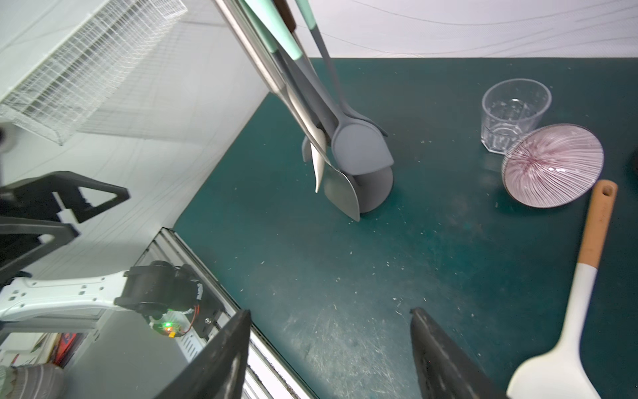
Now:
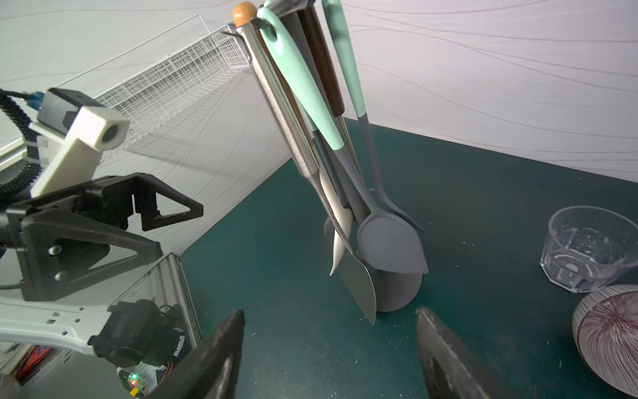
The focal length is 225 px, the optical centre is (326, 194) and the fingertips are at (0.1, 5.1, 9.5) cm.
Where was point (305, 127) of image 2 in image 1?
[264, 43]
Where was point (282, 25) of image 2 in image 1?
out of view
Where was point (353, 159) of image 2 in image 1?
[313, 72]
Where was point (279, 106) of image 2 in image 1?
[238, 24]
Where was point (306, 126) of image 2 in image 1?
[265, 44]
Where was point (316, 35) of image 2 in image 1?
out of view
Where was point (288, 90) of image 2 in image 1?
[241, 4]
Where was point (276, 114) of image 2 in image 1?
[235, 33]
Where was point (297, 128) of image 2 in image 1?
[257, 41]
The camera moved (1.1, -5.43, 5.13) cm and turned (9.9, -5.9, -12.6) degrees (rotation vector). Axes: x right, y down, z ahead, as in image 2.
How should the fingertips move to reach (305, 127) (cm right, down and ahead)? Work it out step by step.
In image 1: (264, 43)
Lens distortion: small, but non-square pixels can throw off triangulation
Depth by eye ≈ 21.2 cm
Right of the camera ≈ -2.0 cm
Down from the camera ≈ -5.9 cm
Offset = (right, down, depth) − fingertips = (-2.0, -5.9, 21.2) − (0.1, 5.1, 9.5) = (-2.1, -11.0, 11.7) cm
If I closed now, would that point be between the fingertips? no
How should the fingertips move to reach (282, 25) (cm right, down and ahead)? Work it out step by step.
In image 1: out of view, so can't triangulate
Depth by eye ≈ 15.0 cm
Right of the camera ≈ -3.0 cm
Down from the camera ≈ -10.6 cm
Offset = (right, down, depth) − fingertips = (-3.0, -10.6, 15.0) − (0.1, 5.1, 9.5) = (-3.1, -15.7, 5.5) cm
If I closed now, would that point be between the fingertips? no
